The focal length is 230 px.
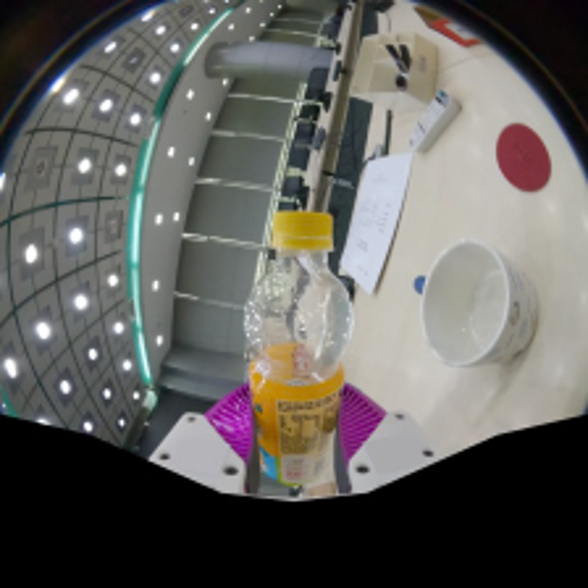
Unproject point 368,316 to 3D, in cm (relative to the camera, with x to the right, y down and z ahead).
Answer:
(15.2, 4.7, 45.3)

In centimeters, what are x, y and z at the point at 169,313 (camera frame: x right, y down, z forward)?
(-290.6, 47.6, 476.1)

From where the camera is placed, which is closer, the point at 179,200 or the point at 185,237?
the point at 179,200

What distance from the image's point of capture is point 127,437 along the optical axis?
8.014ft

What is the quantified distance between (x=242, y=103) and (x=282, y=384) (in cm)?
668.1

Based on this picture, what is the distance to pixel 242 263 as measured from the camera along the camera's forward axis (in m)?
5.088

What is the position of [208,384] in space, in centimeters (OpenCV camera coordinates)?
(-185.1, 197.2, 443.7)

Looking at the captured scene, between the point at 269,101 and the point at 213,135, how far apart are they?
1744 millimetres

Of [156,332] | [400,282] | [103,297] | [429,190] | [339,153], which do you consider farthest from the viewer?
[156,332]

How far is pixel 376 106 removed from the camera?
0.481 m

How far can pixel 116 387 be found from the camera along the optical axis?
240.6 cm

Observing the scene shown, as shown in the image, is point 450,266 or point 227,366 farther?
point 227,366

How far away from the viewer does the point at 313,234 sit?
0.316 ft

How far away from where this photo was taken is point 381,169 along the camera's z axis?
43.9cm

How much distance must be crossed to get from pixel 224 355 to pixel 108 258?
147.50 inches

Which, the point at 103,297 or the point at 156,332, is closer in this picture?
the point at 103,297

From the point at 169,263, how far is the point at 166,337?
5.648ft

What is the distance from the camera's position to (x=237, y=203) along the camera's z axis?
15.916 ft

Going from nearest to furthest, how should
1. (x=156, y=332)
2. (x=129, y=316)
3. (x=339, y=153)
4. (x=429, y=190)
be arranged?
(x=429, y=190)
(x=339, y=153)
(x=129, y=316)
(x=156, y=332)

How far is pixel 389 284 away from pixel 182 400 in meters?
4.994

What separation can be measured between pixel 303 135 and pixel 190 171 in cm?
267.0

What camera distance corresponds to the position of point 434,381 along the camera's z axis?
23.0 cm

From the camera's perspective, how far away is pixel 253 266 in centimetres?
512.5
